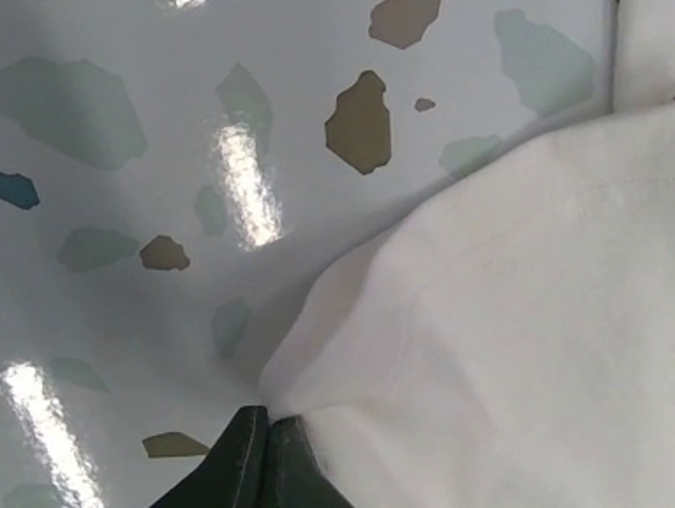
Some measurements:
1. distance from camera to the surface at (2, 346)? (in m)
0.149 m.
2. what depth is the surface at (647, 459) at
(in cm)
22.1 cm.
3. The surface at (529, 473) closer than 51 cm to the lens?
Yes.
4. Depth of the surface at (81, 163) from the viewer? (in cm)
14.4 cm.
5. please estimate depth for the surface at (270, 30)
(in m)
0.150 m.
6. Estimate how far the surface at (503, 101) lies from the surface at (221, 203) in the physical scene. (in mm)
74 mm.
